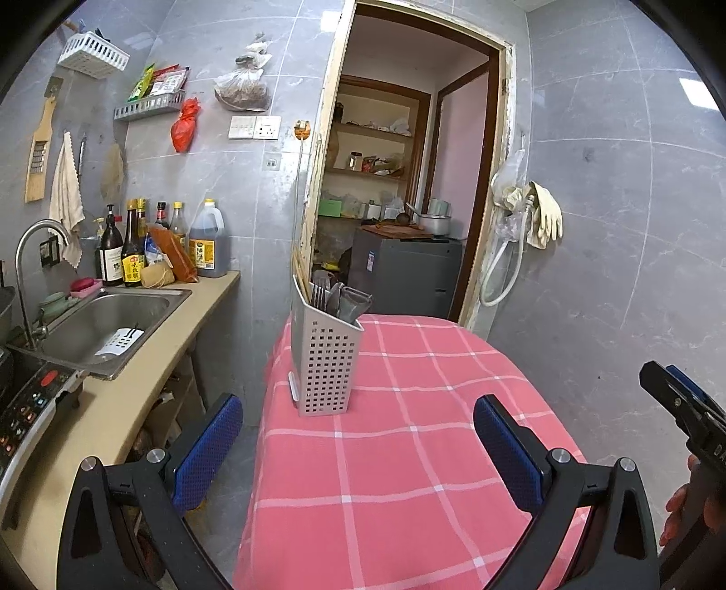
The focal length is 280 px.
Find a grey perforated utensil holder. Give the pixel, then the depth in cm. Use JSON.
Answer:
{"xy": [326, 363], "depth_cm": 33.8}

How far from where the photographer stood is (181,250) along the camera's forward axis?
66.6cm

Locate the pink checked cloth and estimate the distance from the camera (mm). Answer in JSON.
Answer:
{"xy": [409, 454], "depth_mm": 312}

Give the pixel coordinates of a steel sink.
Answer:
[105, 327]

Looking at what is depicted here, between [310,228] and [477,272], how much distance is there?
0.696 metres

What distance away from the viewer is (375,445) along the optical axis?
32.5 cm

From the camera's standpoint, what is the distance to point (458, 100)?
1396 millimetres

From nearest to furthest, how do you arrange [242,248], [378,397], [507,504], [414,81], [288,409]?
[507,504] → [288,409] → [378,397] → [242,248] → [414,81]

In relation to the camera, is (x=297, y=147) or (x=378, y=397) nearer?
(x=378, y=397)

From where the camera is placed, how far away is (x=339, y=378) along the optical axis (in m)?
0.353

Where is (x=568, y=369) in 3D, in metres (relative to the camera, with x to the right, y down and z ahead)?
(0.691, 0.176, 0.719)

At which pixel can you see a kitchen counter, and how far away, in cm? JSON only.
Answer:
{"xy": [136, 390], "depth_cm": 30.8}

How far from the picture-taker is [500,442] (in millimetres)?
83

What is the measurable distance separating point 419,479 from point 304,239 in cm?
81.6

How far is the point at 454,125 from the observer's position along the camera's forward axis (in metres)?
1.493

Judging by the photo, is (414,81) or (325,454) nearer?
(325,454)

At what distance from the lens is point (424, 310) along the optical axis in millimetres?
1534

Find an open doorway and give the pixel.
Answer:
(399, 204)

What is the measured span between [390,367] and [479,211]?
2.915 ft

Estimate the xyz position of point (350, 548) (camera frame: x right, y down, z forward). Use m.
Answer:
(-0.008, 0.208, 0.186)

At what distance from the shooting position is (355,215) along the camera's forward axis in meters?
2.098

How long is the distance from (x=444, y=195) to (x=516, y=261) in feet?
3.147
